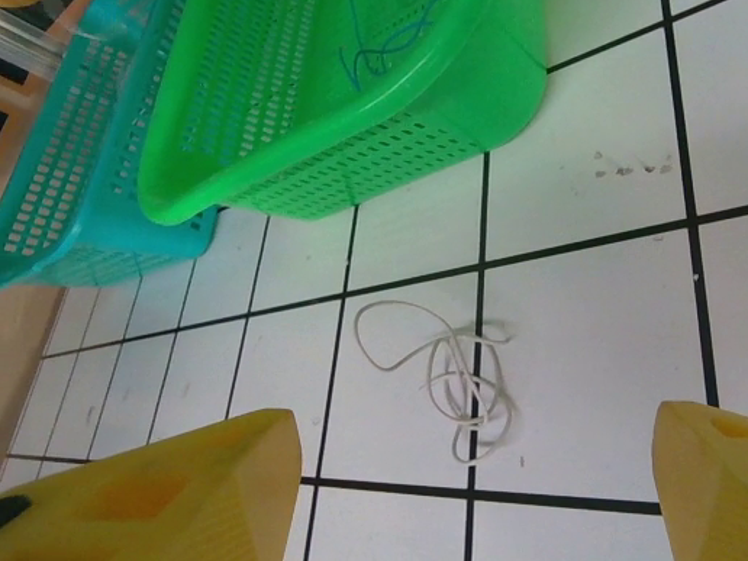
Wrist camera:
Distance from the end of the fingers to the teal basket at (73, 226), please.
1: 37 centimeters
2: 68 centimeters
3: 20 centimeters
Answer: 1
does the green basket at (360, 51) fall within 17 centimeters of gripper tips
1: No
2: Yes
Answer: 1
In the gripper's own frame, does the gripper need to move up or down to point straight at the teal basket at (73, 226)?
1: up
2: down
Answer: 2
